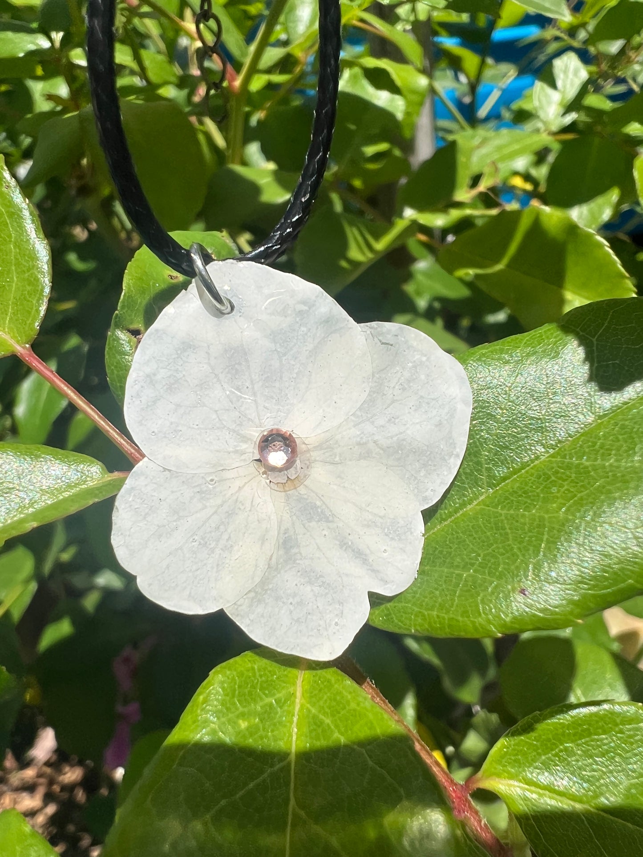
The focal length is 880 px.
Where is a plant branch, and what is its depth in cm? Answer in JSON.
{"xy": [79, 403], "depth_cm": 9.7}
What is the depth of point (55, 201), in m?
0.186
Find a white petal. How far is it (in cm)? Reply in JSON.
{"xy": [244, 370], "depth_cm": 7.9}
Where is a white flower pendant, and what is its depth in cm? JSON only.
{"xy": [283, 459], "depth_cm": 8.0}
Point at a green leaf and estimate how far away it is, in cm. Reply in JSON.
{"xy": [537, 264], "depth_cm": 13.4}
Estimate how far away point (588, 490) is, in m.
0.086
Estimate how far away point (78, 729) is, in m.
0.153
